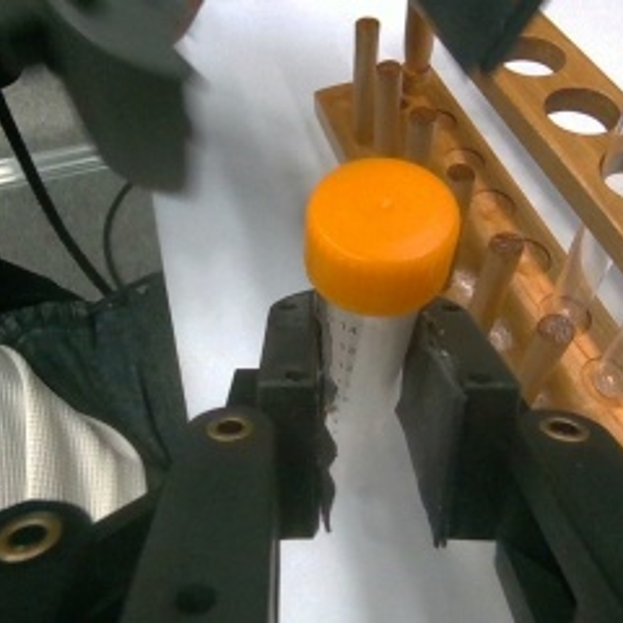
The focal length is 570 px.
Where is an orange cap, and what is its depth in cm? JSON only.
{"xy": [382, 219], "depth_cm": 6.1}
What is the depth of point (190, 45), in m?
0.354
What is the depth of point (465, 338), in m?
0.085
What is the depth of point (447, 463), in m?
0.077
